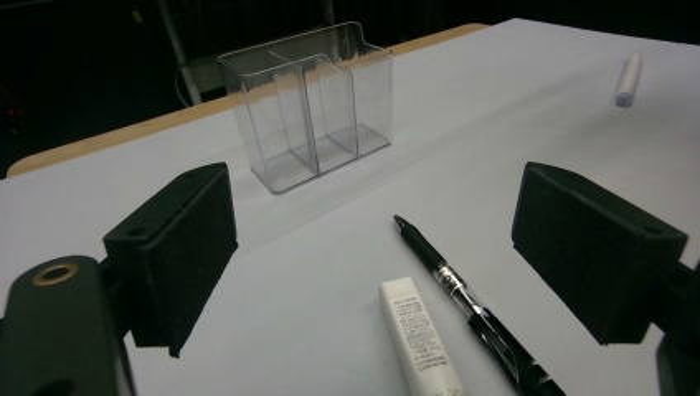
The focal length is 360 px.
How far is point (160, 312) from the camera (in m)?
0.069
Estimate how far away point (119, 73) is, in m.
1.621
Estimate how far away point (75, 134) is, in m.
1.732
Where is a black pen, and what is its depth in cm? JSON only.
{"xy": [530, 380], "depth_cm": 15.9}
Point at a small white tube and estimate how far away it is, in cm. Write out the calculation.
Position in the image: (428, 368)
Opposite edges: (398, 351), (436, 333)
Apparent size = sqrt((436 - 398)^2 + (351 - 333)^2) = 42 px
True size ≈ 1.9 cm
Depth = focal length * true size / apparent size = 360 * 1.9 / 42 = 16.3 cm
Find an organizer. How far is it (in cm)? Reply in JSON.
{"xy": [312, 78], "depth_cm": 26.3}
